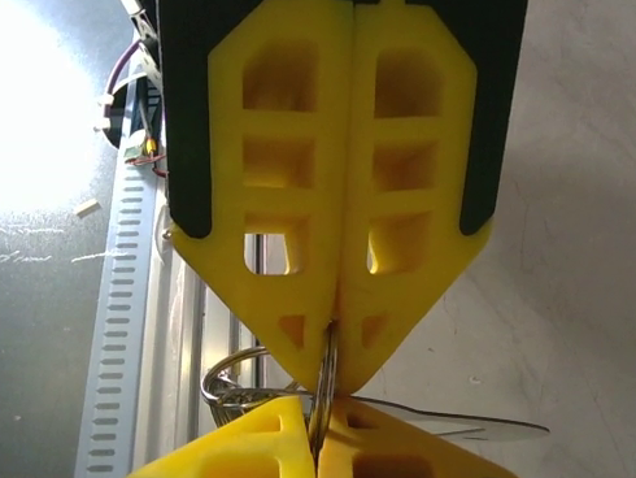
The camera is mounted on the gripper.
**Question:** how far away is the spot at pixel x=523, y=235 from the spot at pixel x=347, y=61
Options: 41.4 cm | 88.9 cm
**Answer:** 41.4 cm

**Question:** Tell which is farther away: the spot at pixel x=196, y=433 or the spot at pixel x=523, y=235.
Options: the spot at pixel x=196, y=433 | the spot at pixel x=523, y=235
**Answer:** the spot at pixel x=523, y=235

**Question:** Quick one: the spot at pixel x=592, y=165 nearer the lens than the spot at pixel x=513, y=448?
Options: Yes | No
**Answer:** No

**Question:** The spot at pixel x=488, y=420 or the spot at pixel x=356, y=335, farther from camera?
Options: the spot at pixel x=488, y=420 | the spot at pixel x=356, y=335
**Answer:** the spot at pixel x=488, y=420

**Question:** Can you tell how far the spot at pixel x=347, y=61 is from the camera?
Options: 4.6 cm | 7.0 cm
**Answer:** 7.0 cm

